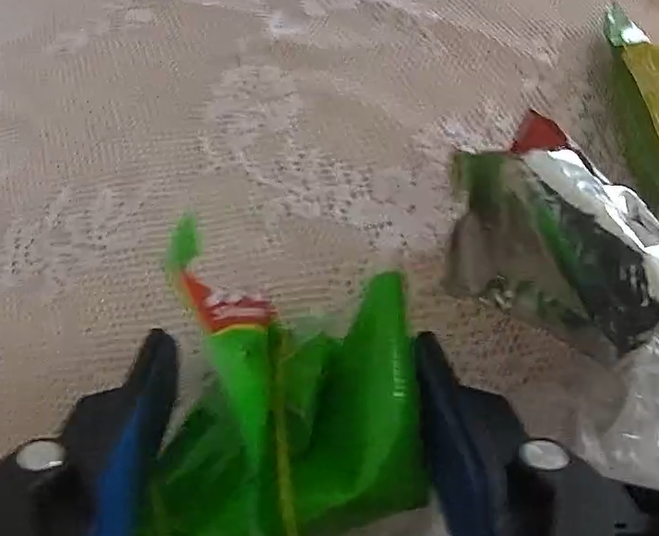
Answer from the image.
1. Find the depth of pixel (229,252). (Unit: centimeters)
~16 cm
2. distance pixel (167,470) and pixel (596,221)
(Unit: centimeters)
~9 cm
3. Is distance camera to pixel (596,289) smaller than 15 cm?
yes
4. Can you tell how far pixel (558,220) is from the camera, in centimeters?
~10 cm
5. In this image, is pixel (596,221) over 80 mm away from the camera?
yes
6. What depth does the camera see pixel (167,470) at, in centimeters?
~10 cm
